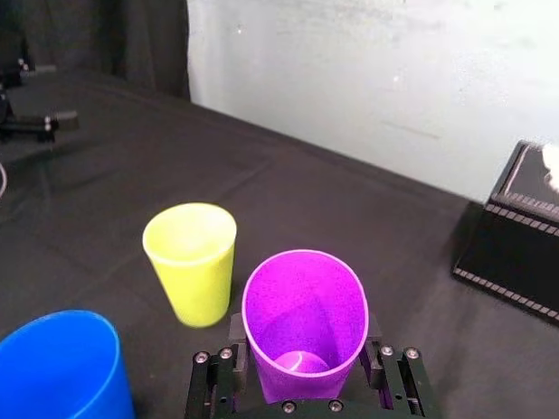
### 600 millimetres: is point <425, 358> farther than that from the camera?
A. Yes B. No
B

### From this vantage point, how far off is point <163, 41>?
A. 452 millimetres B. 816 millimetres
B

### distance from camera to point <319, 58>?
A. 3103 millimetres B. 754 millimetres C. 6295 millimetres D. 1529 millimetres
B

### Work out how far point <410, 121> is from the camera's viewpoint.
A. 697 millimetres B. 1202 millimetres C. 2072 millimetres D. 405 millimetres
A

### Find the distance between point <52, 379> and the camera.
A. 94 millimetres B. 205 millimetres
B

